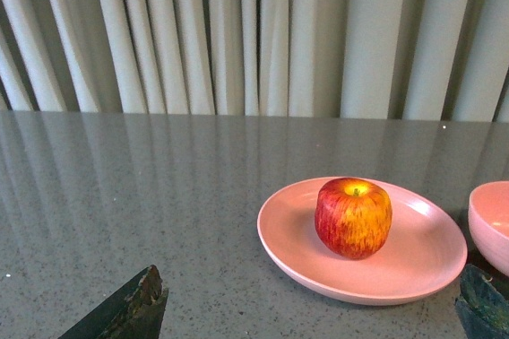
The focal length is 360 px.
For the apple to come early in a sideways sweep across the picture, which side should the sweep start on, right or left?
A. right B. left
A.
Which direction, left or right, would you tug the plate at (x=416, y=257) to get it nearer the middle of the image?
A. left B. right
A.
